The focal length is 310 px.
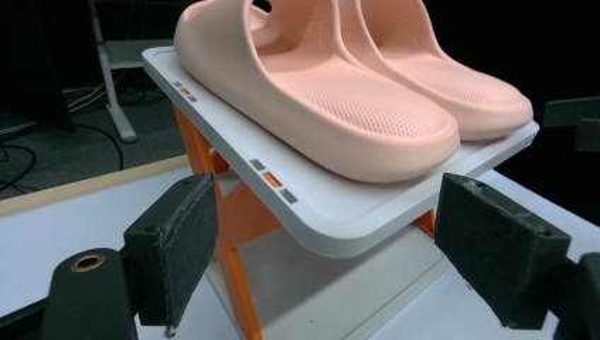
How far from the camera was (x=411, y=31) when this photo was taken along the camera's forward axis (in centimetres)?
28.5

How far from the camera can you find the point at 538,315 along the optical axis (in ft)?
0.226

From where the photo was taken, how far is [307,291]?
286 millimetres

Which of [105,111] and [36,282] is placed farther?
[105,111]

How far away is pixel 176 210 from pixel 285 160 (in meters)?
0.095

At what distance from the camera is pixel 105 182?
0.400 m

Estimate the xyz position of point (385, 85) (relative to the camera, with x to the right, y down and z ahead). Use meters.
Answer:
(0.051, -0.050, 0.181)

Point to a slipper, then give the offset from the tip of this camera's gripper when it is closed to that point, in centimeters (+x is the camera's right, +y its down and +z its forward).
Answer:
(333, 99), offset (0.8, -4.4, 4.6)

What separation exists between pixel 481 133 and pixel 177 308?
0.642ft

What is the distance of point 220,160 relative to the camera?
1.292 ft

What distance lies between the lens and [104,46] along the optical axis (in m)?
1.568

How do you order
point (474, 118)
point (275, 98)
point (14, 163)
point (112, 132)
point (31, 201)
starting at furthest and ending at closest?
1. point (112, 132)
2. point (14, 163)
3. point (31, 201)
4. point (474, 118)
5. point (275, 98)

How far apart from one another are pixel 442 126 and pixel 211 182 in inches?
4.59

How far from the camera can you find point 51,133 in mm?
1547

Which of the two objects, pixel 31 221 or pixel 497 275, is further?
pixel 31 221

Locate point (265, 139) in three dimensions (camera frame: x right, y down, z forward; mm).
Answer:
(-20, -18, 178)

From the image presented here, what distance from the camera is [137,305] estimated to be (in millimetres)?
64

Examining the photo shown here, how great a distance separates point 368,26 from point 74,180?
146.0 cm
